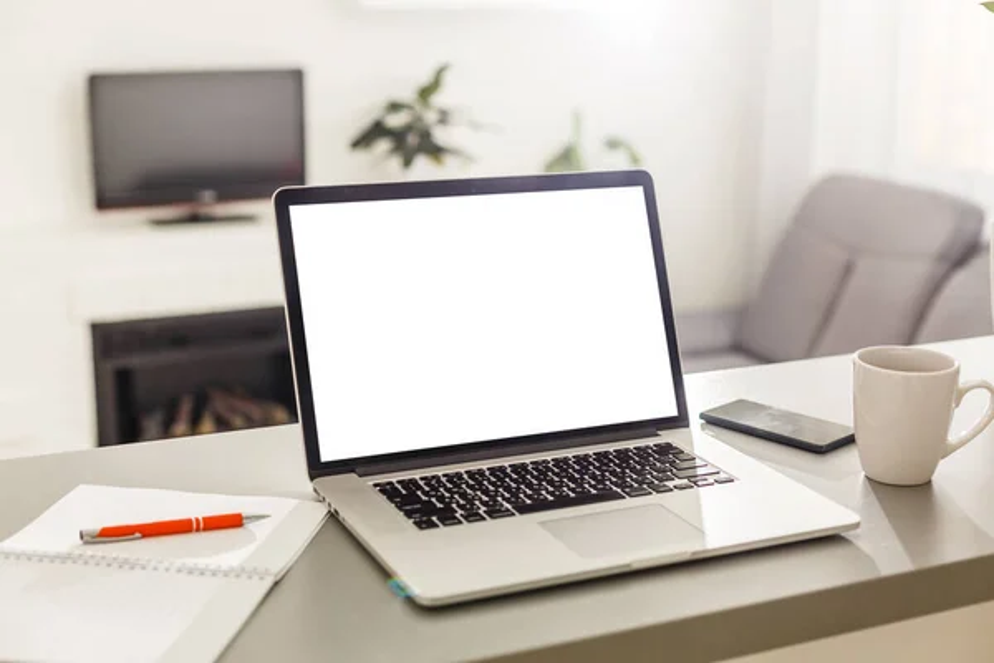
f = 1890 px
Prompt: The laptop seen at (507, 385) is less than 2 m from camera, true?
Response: yes

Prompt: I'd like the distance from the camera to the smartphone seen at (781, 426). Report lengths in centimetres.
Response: It's 161.5 cm away.

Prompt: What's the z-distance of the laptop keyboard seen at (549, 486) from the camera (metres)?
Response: It's 1.460 m away.

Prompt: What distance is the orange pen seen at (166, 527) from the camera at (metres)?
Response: Depth: 1.391 m.

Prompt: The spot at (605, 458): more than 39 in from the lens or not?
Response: yes

